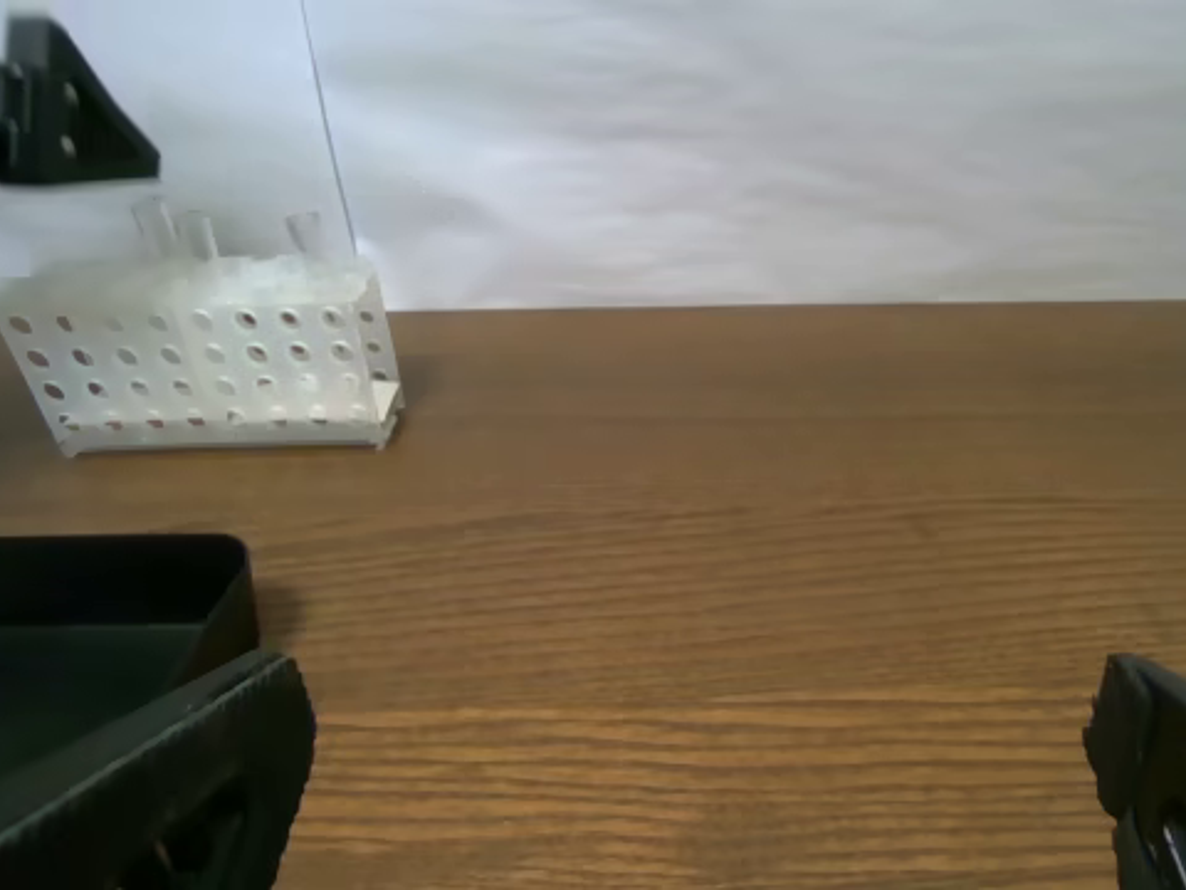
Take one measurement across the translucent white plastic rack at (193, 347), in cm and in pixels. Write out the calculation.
True size ≈ 19.0 cm
Edge pixels: (1, 330), (384, 320)
Size in pixels = √((384 - 1)² + (330 - 320)²) = 383 px
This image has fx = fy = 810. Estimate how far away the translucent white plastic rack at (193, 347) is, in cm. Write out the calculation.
Distance = focal length × true size / size in pixels = 810 × 19.0 / 383 = 40.2 cm
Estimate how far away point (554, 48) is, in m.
0.525
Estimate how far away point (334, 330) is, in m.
0.414
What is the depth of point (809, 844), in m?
0.258
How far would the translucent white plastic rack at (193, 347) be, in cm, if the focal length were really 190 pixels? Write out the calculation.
Distance = focal length × true size / size in pixels = 190 × 19.0 / 383 = 9.4 cm
